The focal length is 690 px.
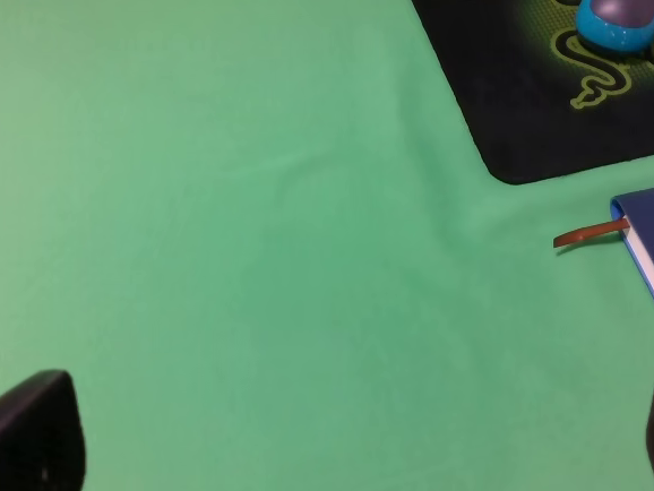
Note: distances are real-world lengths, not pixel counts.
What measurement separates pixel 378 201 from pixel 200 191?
11.2cm

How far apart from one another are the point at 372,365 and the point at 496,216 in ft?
0.408

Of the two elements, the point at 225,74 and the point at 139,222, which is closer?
the point at 139,222

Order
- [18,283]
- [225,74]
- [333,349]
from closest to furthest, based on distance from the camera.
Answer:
[333,349], [18,283], [225,74]

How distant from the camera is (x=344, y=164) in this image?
0.443m

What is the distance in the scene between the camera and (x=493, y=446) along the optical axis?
1.144ft

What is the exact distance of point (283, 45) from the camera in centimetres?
50.2

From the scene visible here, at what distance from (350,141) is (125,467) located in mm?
238

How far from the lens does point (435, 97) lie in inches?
18.60

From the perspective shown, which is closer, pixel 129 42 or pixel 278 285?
pixel 278 285

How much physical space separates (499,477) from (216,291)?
18.1 cm

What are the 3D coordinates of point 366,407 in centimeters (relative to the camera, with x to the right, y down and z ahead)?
(2.0, 8.4, 36.0)

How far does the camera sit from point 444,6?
1.699 ft

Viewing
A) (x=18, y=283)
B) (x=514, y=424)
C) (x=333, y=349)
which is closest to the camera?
(x=514, y=424)

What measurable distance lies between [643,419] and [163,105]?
1.150 ft

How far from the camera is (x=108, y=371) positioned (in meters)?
0.373

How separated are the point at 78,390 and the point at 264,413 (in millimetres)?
99

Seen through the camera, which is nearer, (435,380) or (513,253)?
(435,380)

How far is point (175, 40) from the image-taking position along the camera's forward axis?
50.7 cm

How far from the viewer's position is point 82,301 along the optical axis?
0.395 metres

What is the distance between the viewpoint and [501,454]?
347 mm

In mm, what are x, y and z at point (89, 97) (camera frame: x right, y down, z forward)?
(-164, -102, 478)

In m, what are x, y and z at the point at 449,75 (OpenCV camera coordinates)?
(0.086, -0.120, 0.482)
